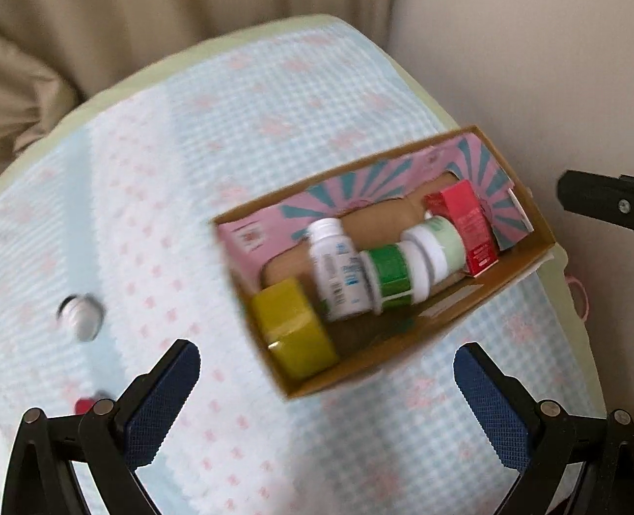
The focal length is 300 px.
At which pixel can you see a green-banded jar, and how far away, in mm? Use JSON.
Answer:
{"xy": [389, 271], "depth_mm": 278}

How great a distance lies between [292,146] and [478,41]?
1.503ft

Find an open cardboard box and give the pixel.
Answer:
(401, 340)

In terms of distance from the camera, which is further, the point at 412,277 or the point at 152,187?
the point at 152,187

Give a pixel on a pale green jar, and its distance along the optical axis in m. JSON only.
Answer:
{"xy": [441, 247], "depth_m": 0.306}

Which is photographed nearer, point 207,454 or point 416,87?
point 207,454

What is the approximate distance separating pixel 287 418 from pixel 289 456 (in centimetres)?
4.8

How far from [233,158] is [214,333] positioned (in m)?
0.262

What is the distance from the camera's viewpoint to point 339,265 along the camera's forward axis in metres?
0.303

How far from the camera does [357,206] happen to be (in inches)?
14.94

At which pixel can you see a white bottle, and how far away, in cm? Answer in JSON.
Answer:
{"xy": [338, 271], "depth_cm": 30.1}

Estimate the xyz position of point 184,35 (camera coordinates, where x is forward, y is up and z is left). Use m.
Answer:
(0.519, 0.527, 0.315)

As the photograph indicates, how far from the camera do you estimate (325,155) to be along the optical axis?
16.96 inches

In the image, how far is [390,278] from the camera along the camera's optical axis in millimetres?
277

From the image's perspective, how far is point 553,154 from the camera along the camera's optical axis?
16.43 inches

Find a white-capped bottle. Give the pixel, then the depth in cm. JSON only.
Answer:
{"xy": [80, 315], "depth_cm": 33.3}

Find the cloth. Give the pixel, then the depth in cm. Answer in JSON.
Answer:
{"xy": [229, 129], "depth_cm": 46.0}

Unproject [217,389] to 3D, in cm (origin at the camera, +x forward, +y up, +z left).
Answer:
(32.4, -15.7, 12.0)

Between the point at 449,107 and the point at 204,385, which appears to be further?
the point at 449,107

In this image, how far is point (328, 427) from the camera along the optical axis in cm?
30.3

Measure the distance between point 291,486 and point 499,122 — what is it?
29.08 inches

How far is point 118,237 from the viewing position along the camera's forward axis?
1.325 ft

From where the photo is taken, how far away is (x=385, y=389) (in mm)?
316
